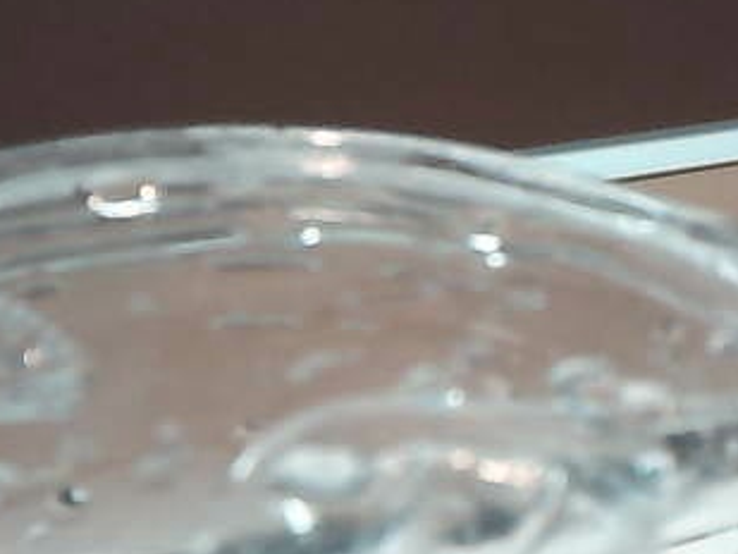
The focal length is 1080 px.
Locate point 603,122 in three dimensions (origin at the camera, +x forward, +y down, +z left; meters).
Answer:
(0.346, -0.049, -0.074)

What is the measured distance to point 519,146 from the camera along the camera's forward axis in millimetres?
340

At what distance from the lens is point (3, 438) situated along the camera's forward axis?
239mm

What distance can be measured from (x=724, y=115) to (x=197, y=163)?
177 millimetres

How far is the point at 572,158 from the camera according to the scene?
0.357 m

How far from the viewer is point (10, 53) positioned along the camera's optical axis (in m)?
0.276

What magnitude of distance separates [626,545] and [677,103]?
178mm

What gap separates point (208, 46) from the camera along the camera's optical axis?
291 mm

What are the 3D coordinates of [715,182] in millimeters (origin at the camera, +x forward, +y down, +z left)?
(366, -32, -116)

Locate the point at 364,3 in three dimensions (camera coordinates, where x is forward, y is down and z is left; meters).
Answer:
(0.298, -0.074, 0.001)

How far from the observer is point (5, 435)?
24.0cm

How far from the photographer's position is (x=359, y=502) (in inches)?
8.78

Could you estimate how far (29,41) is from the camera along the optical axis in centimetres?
27.6

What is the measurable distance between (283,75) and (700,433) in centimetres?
14.6

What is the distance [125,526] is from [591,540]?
0.095 m

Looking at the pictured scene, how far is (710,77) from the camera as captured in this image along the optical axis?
34.9 centimetres
